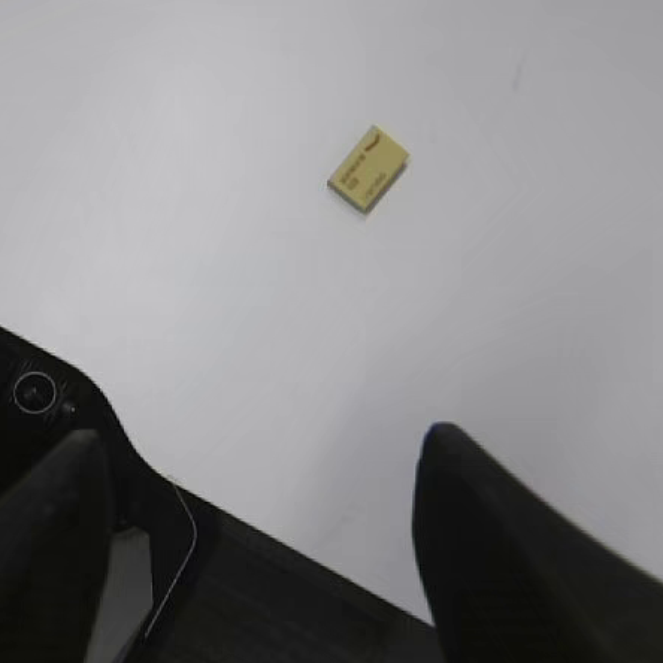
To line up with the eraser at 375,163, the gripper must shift right.
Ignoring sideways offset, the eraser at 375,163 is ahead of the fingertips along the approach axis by 223 millimetres.
